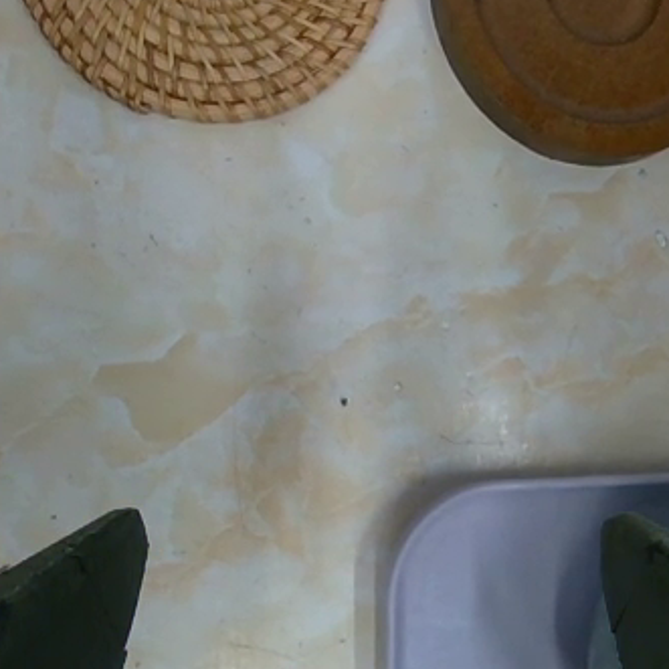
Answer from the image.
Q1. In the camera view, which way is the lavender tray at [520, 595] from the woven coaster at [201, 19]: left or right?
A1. Right

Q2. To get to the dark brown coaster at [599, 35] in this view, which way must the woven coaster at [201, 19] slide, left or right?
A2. Right

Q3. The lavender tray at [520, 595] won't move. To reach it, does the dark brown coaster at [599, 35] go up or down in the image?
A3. Down

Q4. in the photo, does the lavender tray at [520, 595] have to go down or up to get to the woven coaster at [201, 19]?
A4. Up

